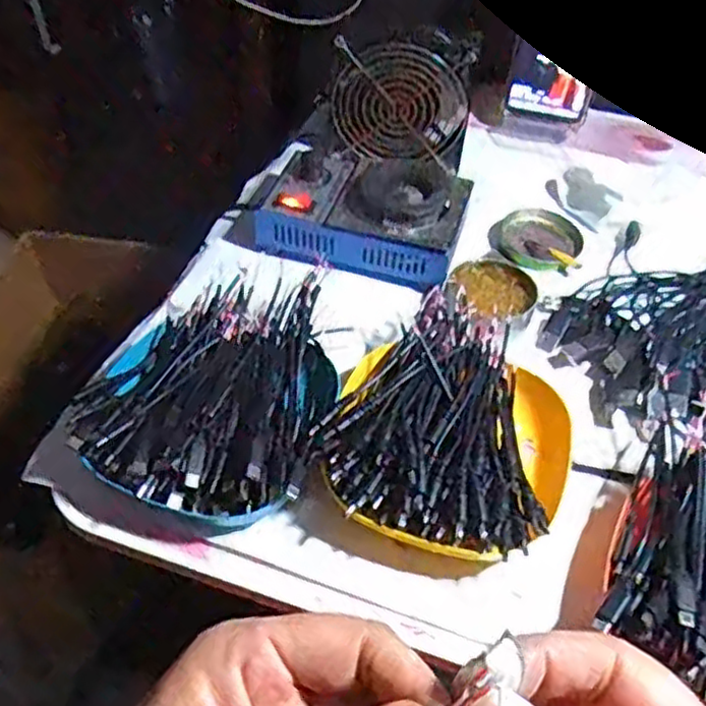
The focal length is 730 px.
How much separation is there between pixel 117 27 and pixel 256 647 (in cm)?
78.7

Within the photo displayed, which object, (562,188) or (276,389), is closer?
(276,389)

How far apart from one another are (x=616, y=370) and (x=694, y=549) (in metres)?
0.150

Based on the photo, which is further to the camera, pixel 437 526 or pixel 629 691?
pixel 437 526

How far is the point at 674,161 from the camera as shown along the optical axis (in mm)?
662

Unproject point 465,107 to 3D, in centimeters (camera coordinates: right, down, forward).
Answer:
(9.6, -21.1, 62.9)

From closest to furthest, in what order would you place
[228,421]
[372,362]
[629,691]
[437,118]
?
[629,691] → [228,421] → [372,362] → [437,118]

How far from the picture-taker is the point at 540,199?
2.301 feet

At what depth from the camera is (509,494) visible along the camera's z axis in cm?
39.3

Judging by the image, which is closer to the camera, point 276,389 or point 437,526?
point 437,526

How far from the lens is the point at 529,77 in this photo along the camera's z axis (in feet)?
2.204

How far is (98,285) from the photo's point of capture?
98.8 centimetres

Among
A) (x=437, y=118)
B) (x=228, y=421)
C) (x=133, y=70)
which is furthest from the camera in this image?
(x=133, y=70)

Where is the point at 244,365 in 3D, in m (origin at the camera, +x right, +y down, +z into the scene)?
(-0.067, 0.008, 0.450)

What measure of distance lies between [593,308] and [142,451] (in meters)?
0.329

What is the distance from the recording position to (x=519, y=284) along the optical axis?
53.8 cm

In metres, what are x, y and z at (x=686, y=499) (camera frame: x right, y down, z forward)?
(0.179, 0.079, 0.395)

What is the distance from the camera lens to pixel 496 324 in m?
0.478

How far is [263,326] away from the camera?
47.0 cm

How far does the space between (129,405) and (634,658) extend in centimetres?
30.9

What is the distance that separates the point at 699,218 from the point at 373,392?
0.364 metres

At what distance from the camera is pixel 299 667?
8.10 inches

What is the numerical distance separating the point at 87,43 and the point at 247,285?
0.521 m
